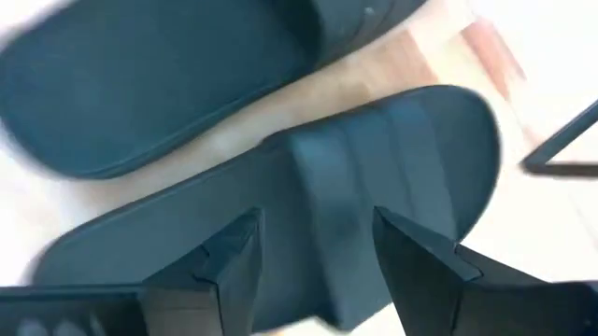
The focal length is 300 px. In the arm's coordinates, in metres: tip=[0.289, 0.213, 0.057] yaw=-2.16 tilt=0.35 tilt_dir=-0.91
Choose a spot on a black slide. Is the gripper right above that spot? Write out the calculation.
Black slide: pixel (343, 160)
Spot straight below the gripper: (315, 208)
Gap right in the picture ≈ 0.012 m
Gap up in the picture ≈ 0.021 m
Picture right, in the arm's axes = (cos(yaw), sin(yaw)) = (cos(-2.16), sin(-2.16)) = (-0.556, -0.831)
Picture up, in the arm's axes = (-sin(yaw), cos(yaw)) = (0.831, -0.556)
Move = gap right × picture right + gap up × picture up = 0.012 × (-0.556, -0.831) + 0.021 × (0.831, -0.556) = (0.011, -0.022) m
Target = tip + move = (0.289, 0.213) + (0.011, -0.022) = (0.300, 0.191) m
Length of the move = √(0.011² + (-0.022)²) = 0.025 m
Lined up (within 0.02 m)? 0.025 ≥ 0.02, so no
